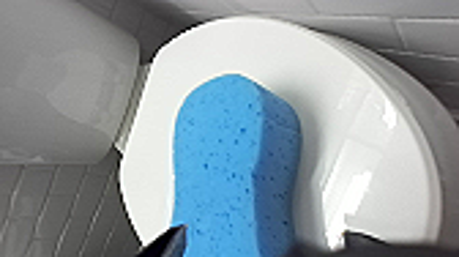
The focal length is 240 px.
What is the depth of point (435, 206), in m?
0.151
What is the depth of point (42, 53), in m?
0.421
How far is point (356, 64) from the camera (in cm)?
19.7
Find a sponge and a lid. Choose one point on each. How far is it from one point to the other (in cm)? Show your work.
Sponge: pixel (236, 170), depth ~ 18.3 cm
Lid: pixel (342, 138), depth ~ 19.3 cm
Difference across the image ~ 9.1 cm
Depth difference = 19.3 - 18.3 = 1.0 cm
Distance = sqrt(difference across the image**2 + depth difference**2) = sqrt(9.1**2 + 1.0**2) = 9.2 cm
